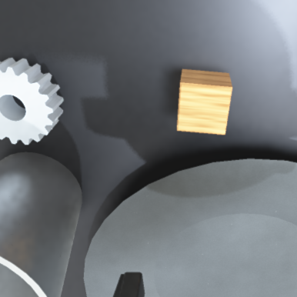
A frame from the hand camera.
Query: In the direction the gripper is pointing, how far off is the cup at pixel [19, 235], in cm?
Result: The cup at pixel [19, 235] is 1.1 centimetres ahead.
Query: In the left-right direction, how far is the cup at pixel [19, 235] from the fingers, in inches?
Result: Approximately 3.2 inches left.
